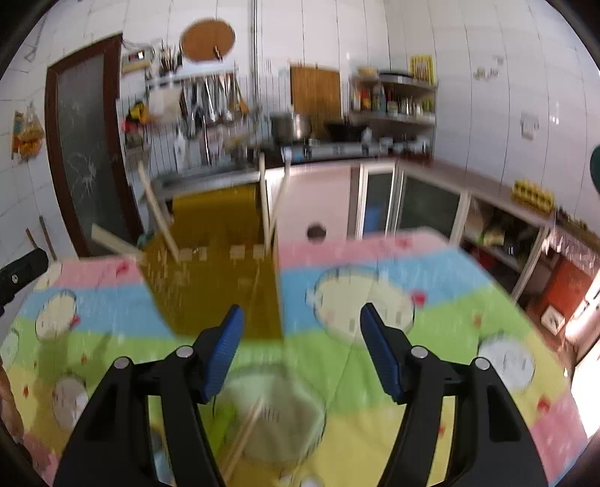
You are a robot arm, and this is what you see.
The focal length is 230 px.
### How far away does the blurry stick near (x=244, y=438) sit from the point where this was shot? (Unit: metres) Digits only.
0.16

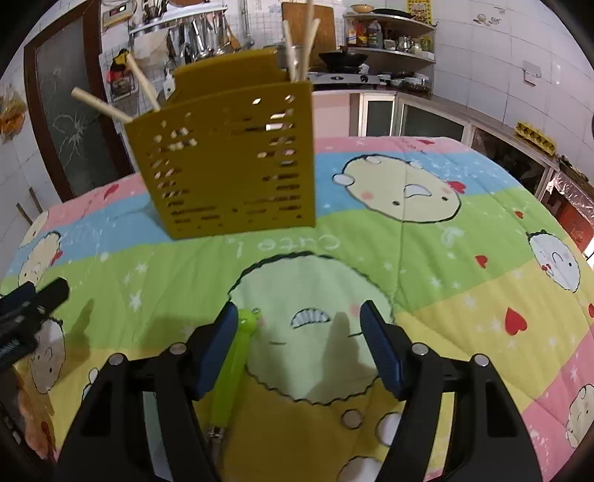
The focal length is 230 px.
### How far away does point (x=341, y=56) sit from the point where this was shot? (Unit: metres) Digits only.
1.00

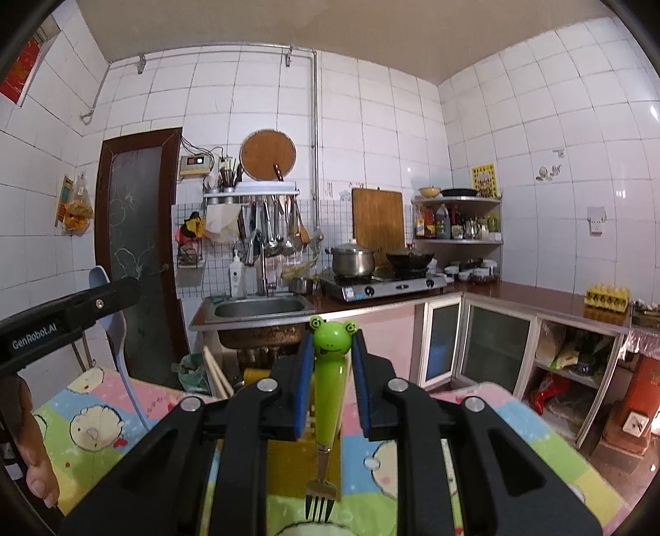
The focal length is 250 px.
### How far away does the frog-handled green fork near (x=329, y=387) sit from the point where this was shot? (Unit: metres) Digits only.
0.11

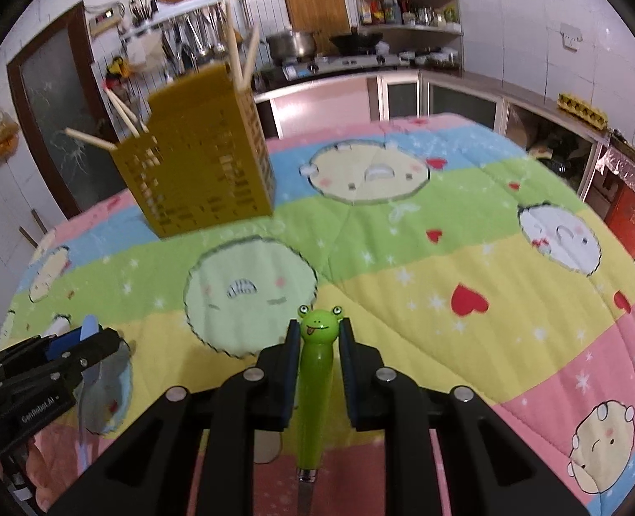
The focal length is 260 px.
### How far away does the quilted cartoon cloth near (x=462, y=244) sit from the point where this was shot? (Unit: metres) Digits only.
0.18

